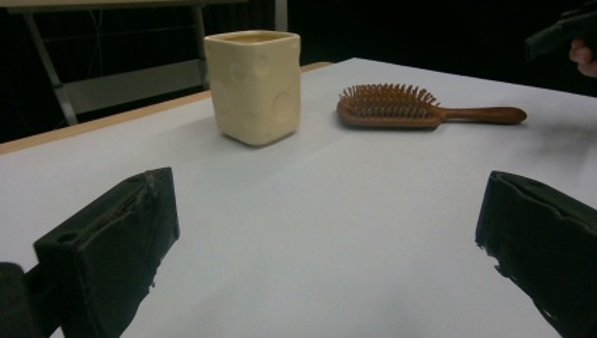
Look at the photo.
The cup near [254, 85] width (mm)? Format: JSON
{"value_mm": 99}
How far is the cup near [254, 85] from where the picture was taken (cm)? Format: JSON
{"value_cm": 29.9}
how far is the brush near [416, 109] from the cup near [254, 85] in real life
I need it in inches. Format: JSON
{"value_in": 8.0}
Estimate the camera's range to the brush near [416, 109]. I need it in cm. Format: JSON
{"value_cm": 37.4}
